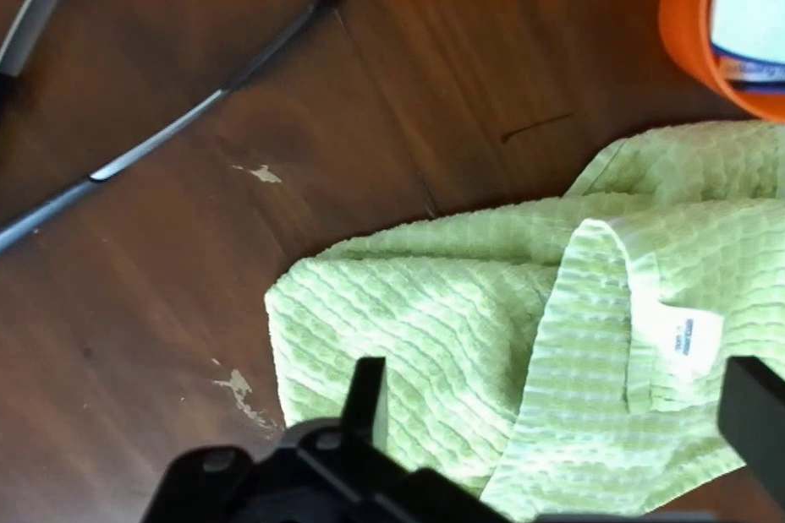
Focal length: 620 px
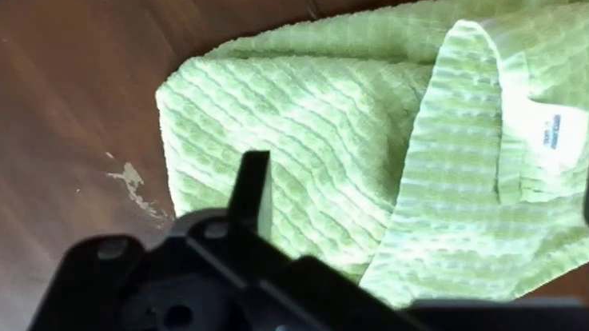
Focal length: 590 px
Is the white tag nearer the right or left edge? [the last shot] Right
